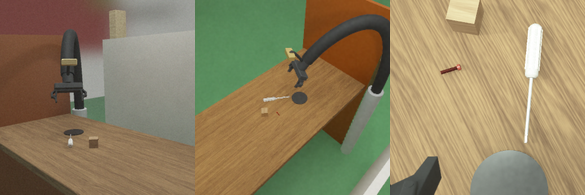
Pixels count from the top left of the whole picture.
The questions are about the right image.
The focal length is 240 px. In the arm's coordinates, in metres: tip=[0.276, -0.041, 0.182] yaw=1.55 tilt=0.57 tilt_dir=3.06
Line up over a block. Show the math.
Block: pixel (465, 13)
Going straight down, the gripper lands at: (522, 150)
Error right in the image ≈ -0.064 m
Error up in the image ≈ 0.160 m
Image right, in the arm's axes = (cos(yaw), sin(yaw)) = (cos(1.55), sin(1.55)) = (0.021, 1.000)
Image up, in the arm's axes = (-sin(yaw), cos(yaw)) = (-1.000, 0.021)
Move = error right × image right + error up × image up = -0.064 × (0.021, 1.000) + 0.160 × (-1.000, 0.021) = (-0.161, -0.061) m
Target = tip + move = (0.276, -0.041) + (-0.161, -0.061) = (0.115, -0.102) m
Distance to move = √((-0.161)² + (-0.061)²) = 0.172 m
Lined up before the move (within 0.02 m)? 0.172 ≥ 0.02, so no
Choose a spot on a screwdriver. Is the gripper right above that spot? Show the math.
Screwdriver: pixel (532, 65)
Going straight down, the gripper lands at: (522, 150)
Error right in the image ≈ 0.015 m
Error up in the image ≈ 0.101 m
Image right, in the arm's axes = (cos(yaw), sin(yaw)) = (cos(1.55), sin(1.55)) = (0.021, 1.000)
Image up, in the arm's axes = (-sin(yaw), cos(yaw)) = (-1.000, 0.021)
Move = error right × image right + error up × image up = 0.015 × (0.021, 1.000) + 0.101 × (-1.000, 0.021) = (-0.101, 0.017) m
Target = tip + move = (0.276, -0.041) + (-0.101, 0.017) = (0.175, -0.024) m
Distance to move = √((-0.101)² + 0.017²) = 0.102 m
Lined up (within 0.02 m)? 0.102 ≥ 0.02, so no
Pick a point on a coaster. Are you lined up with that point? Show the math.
Coaster: pixel (509, 178)
Going straight down, the gripper lands at: (522, 150)
Error right in the image ≈ -0.014 m
Error up in the image ≈ -0.031 m
Image right, in the arm's axes = (cos(yaw), sin(yaw)) = (cos(1.55), sin(1.55)) = (0.021, 1.000)
Image up, in the arm's axes = (-sin(yaw), cos(yaw)) = (-1.000, 0.021)
Move = error right × image right + error up × image up = -0.014 × (0.021, 1.000) + (-0.031) × (-1.000, 0.021) = (0.031, -0.015) m
Target = tip + move = (0.276, -0.041) + (0.031, -0.015) = (0.307, -0.056) m
Distance to move = √(0.031² + (-0.015)²) = 0.034 m
Lined up (within 0.02 m)? 0.034 ≥ 0.02, so no
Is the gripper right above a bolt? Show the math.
Bolt: pixel (451, 69)
Going straight down, the gripper lands at: (522, 150)
Error right in the image ≈ -0.085 m
Error up in the image ≈ 0.100 m
Image right, in the arm's axes = (cos(yaw), sin(yaw)) = (cos(1.55), sin(1.55)) = (0.021, 1.000)
Image up, in the arm's axes = (-sin(yaw), cos(yaw)) = (-1.000, 0.021)
Move = error right × image right + error up × image up = -0.085 × (0.021, 1.000) + 0.100 × (-1.000, 0.021) = (-0.102, -0.083) m
Target = tip + move = (0.276, -0.041) + (-0.102, -0.083) = (0.174, -0.124) m
Distance to move = √((-0.102)² + (-0.083)²) = 0.132 m
Lined up (within 0.02 m)? 0.132 ≥ 0.02, so no
